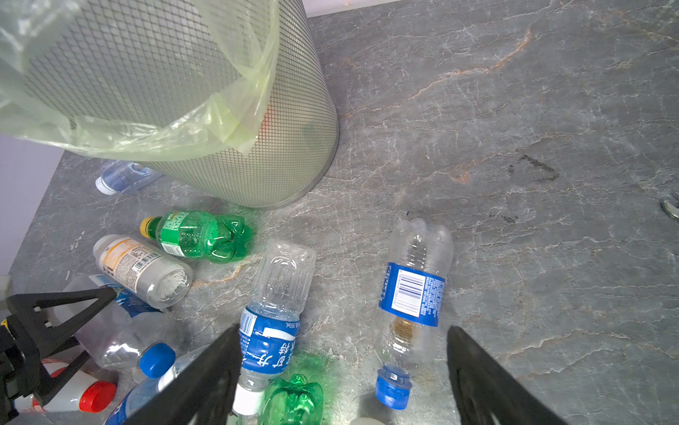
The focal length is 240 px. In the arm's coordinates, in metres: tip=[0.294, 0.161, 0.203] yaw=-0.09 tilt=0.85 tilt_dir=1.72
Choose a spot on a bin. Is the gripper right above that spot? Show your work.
Bin: at (184, 92)
Where the gripper would land: (380, 315)
Offset right in the image ~ -0.094 m
Offset up in the image ~ 0.126 m
Image right, in the arm's axes = (cos(yaw), sin(yaw)) = (cos(-0.09), sin(-0.09)) = (0.996, -0.090)
Image up, in the arm's axes = (-sin(yaw), cos(yaw)) = (0.090, 0.996)
Move = offset right * image right + offset up * image up = -0.094 * (0.996, -0.090) + 0.126 * (0.090, 0.996) = (-0.082, 0.134) m
Target = tip + move = (0.294, 0.161) + (-0.082, 0.134) = (0.212, 0.295) m
Distance to move = sqrt((-0.082)**2 + 0.134**2) = 0.157 m
Lined up (within 0.02 m)? 0.157 >= 0.02, so no
